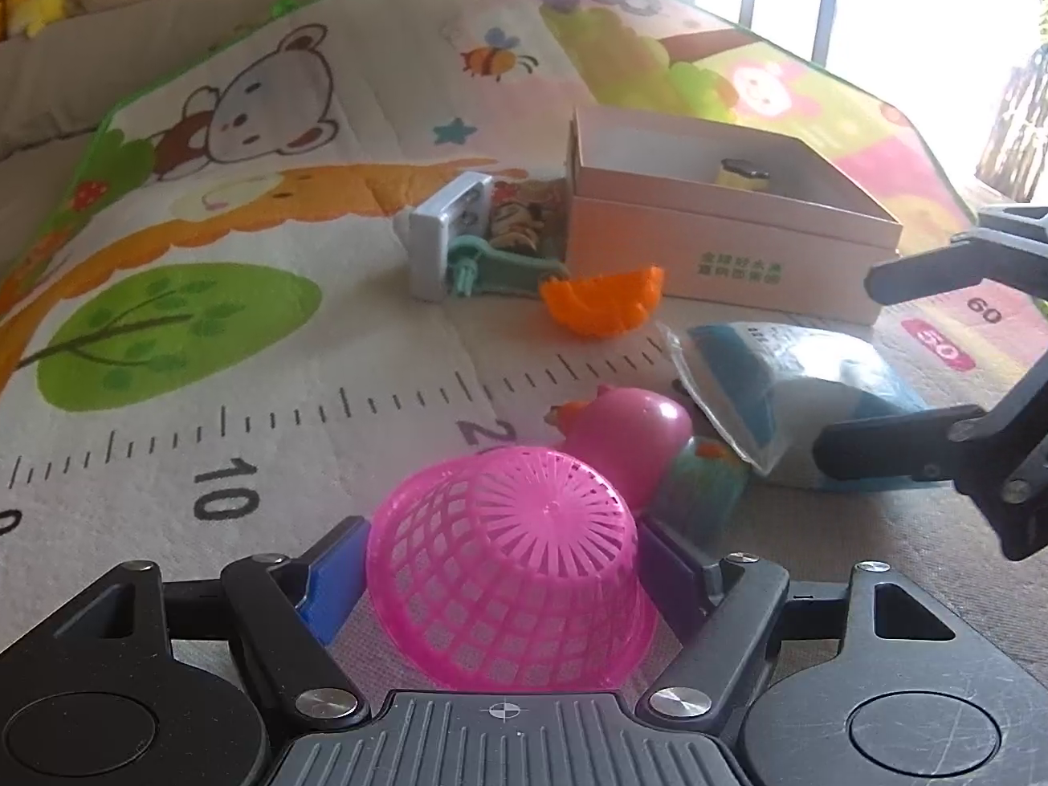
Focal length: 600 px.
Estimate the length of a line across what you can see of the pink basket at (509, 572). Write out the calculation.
Real span ≈ 6.1 cm
Opposite edges: (368, 587), (637, 558)
Apparent span = √((637 − 368)² + (587 − 558)²) = 271 px
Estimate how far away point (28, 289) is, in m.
0.447
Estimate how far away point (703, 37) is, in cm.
58.7
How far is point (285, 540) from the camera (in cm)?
18.2
